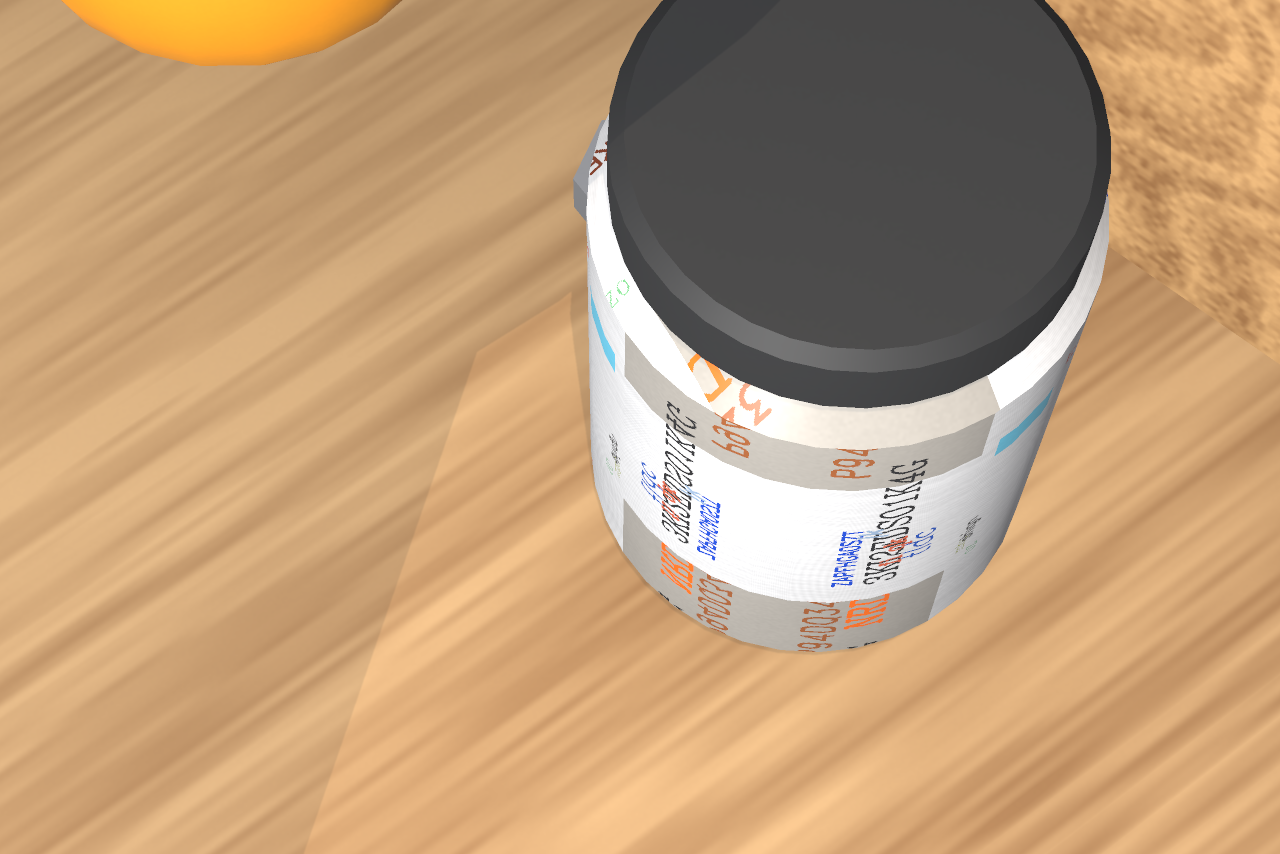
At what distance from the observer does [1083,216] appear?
0.343 metres

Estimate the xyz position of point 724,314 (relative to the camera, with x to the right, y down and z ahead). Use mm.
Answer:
(10, -13, 338)

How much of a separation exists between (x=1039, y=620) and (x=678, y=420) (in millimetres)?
96

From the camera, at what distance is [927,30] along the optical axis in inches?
13.84

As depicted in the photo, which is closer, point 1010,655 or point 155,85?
point 1010,655

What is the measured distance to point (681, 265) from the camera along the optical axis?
1.115ft

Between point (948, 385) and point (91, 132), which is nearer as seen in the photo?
point (948, 385)

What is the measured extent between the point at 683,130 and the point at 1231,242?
0.121 meters

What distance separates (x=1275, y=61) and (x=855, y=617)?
9.7 cm

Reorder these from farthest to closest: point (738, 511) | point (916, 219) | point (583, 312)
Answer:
point (583, 312) > point (738, 511) > point (916, 219)

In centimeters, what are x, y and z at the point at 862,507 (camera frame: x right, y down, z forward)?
(2.8, 1.0, 37.2)

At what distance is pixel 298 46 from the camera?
44.2cm

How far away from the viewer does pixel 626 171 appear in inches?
13.56

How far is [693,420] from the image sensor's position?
0.361 m

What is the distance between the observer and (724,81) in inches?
13.73

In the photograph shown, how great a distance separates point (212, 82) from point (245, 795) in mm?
118

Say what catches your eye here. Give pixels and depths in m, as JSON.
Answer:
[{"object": "jar", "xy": [835, 300], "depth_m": 0.338}]

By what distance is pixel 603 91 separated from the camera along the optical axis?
1.542 ft
